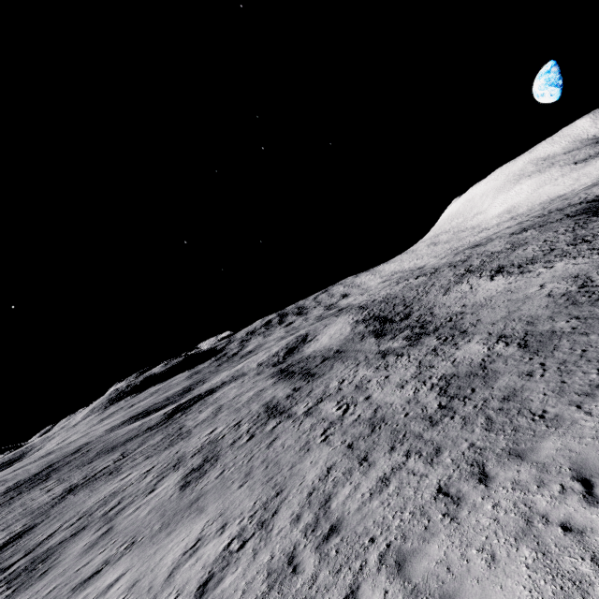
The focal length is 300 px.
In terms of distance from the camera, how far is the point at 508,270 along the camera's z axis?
42.1 meters

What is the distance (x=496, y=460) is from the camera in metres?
7.87

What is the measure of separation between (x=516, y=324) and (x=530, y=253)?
33.9 metres

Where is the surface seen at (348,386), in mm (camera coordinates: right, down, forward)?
(3794, 6685, 23125)

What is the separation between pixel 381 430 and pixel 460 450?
461 cm

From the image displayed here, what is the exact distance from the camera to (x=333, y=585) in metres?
6.30

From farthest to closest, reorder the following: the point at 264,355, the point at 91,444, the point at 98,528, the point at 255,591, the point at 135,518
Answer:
the point at 264,355 → the point at 91,444 → the point at 98,528 → the point at 135,518 → the point at 255,591

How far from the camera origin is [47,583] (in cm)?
1379

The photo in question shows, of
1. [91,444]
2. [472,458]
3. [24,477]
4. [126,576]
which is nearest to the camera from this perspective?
[472,458]

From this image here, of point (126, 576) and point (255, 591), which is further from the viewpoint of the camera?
point (126, 576)

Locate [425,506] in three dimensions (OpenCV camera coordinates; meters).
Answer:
(3.08, 5.08, 7.33)

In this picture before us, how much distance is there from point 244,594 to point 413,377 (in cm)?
1435

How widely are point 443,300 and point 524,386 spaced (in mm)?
33826

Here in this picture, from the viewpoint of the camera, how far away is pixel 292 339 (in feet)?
244

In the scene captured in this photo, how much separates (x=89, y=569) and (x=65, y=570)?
2.42m

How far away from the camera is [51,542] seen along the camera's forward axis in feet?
62.2

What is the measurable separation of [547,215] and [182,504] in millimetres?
93908

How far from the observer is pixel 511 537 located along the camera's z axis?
540 centimetres

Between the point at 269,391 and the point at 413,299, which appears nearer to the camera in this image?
the point at 269,391

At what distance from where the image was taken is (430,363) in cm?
1991

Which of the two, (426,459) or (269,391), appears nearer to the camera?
(426,459)

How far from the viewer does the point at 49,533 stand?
20.7 metres

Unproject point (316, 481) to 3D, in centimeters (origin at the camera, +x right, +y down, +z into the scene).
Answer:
(66, 691, 1138)
